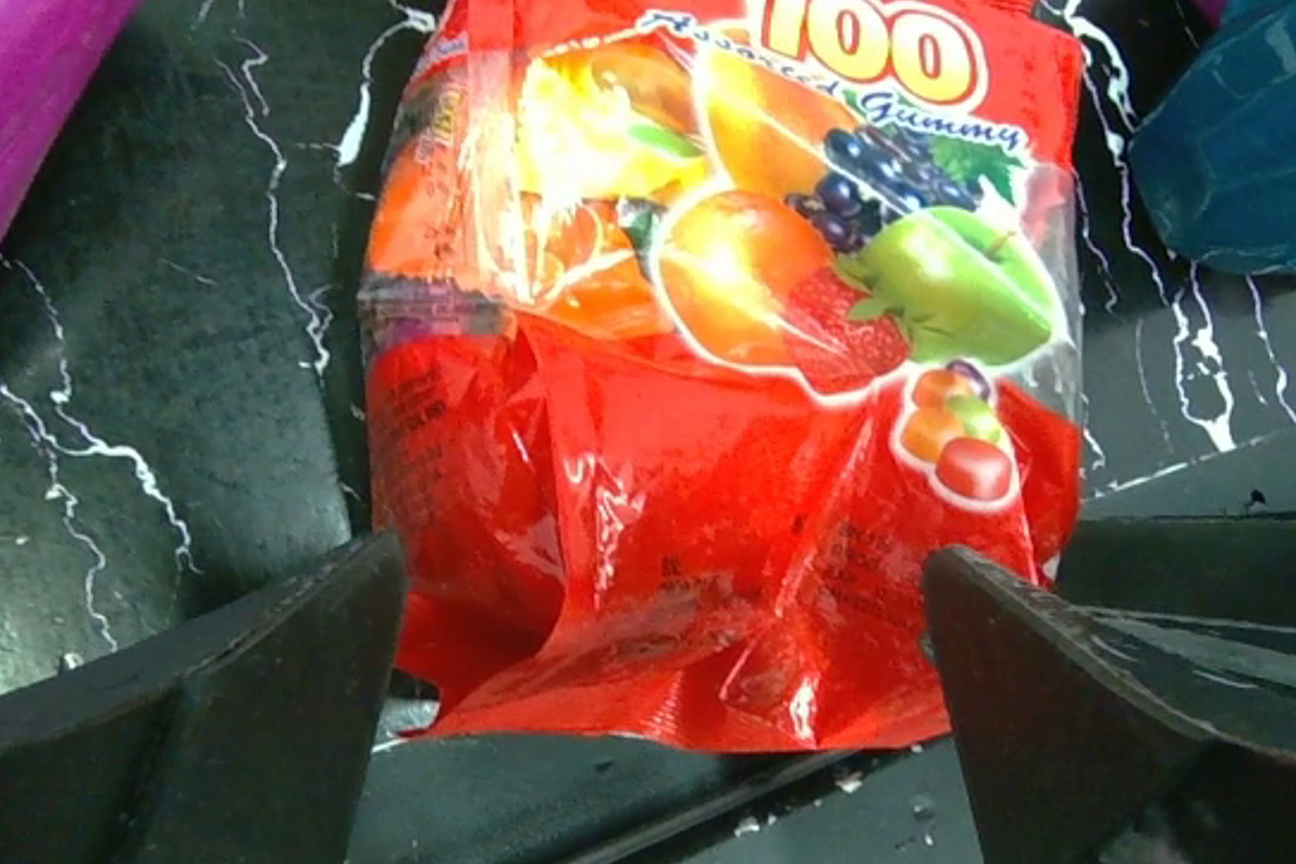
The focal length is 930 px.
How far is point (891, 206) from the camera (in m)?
0.157
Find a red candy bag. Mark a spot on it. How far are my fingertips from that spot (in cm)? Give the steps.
Where the fingertips would meet: at (667, 569), depth ≈ 14.9 cm
Red candy bag: at (719, 289), depth ≈ 15.5 cm
Forward = object depth - fingertip depth = 15.5 - 14.9 = 0.6 cm
Right of the fingertips ≈ 0.9 cm
Down from the fingertips ≈ -4.6 cm
Distance = √(forward² + right² + down²) = √(0.6² + 0.9² + (-4.6)²) = 4.7 cm
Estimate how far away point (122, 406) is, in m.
0.170
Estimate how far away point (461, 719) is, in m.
0.146
